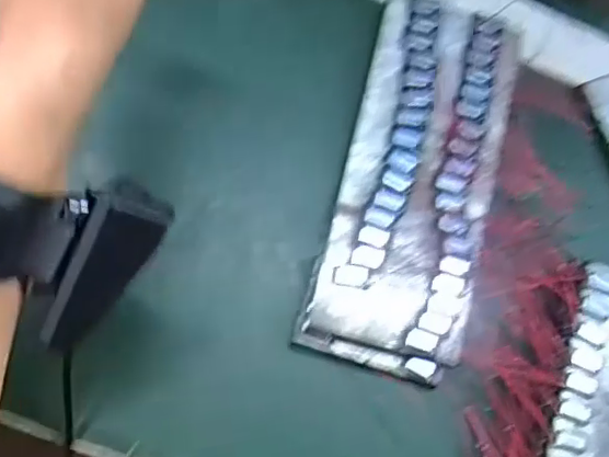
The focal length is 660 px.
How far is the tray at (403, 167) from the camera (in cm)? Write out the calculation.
Opposite edges: (471, 12), (370, 367)
True size ≈ 20.1 cm
Apparent size = sqrt((471 - 370)^2 + (367 - 12)^2) = 369 px
Distance = focal length * true size / apparent size = 660 * 20.1 / 369 = 36.0 cm
